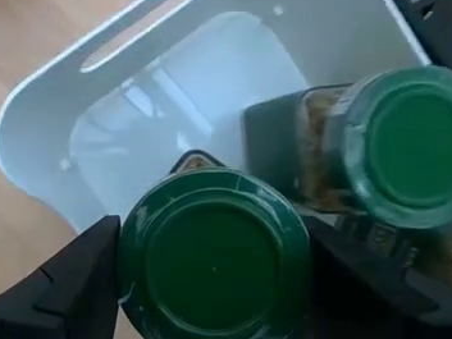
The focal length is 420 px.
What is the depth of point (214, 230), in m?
0.09
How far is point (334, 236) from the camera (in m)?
0.09
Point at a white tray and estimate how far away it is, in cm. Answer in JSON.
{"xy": [144, 70], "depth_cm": 20.8}
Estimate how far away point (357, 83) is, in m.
0.12
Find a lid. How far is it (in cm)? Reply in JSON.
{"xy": [144, 248], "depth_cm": 8.6}
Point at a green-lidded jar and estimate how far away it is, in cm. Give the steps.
Location: (217, 264)
Endpoints: (117, 256), (309, 274)
Apparent span = sqrt((309 - 117)^2 + (274 - 256)^2) = 193 px
True span ≈ 4.1 cm
Depth = focal length * true span / apparent span = 420 * 4.1 / 193 = 8.9 cm
